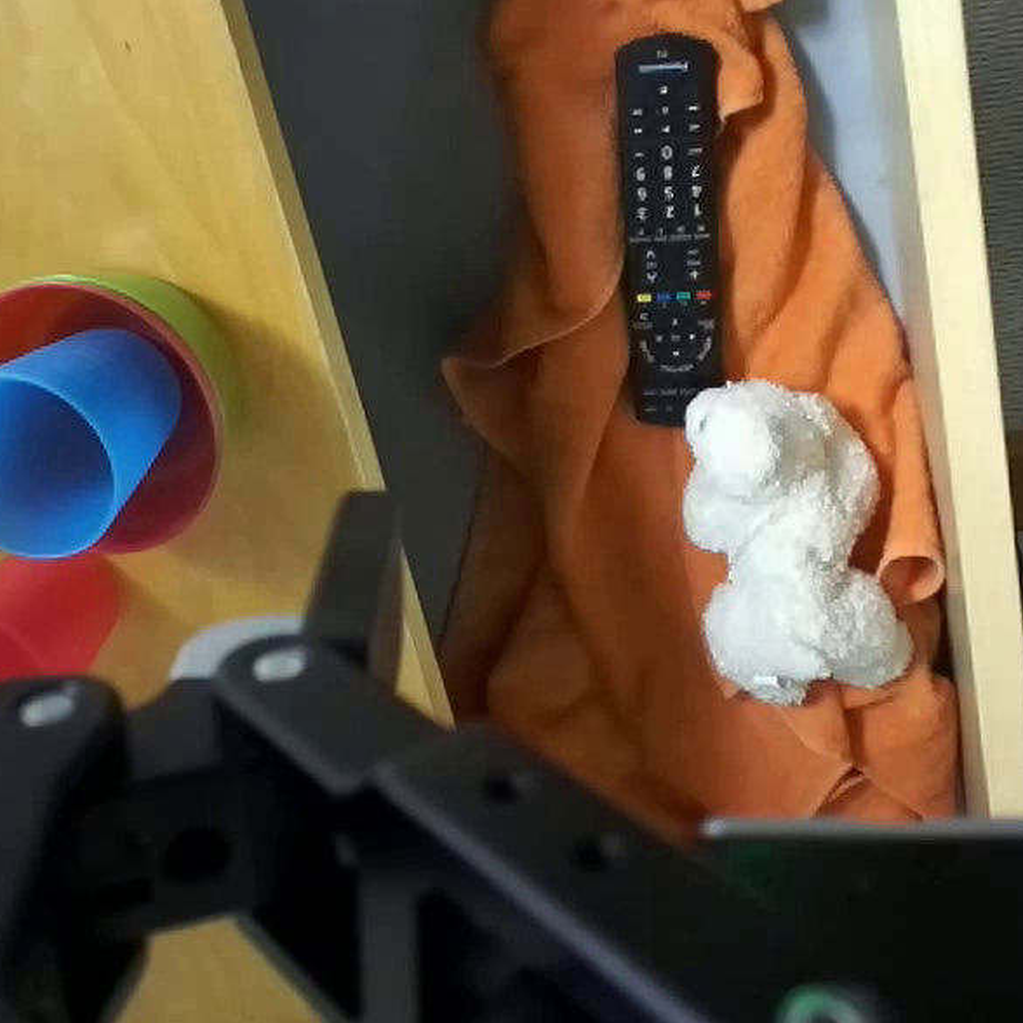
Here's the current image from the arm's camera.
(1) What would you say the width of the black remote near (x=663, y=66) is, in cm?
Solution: Approximately 5.0 cm.
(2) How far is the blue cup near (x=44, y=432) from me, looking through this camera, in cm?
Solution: Somewhere near 52.1 cm.
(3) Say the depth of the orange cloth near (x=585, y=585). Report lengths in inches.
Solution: That's 30.6 in.
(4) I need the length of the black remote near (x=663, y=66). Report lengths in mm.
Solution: I'd guess 209 mm.
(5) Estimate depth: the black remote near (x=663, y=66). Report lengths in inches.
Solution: 25.6 in or so.
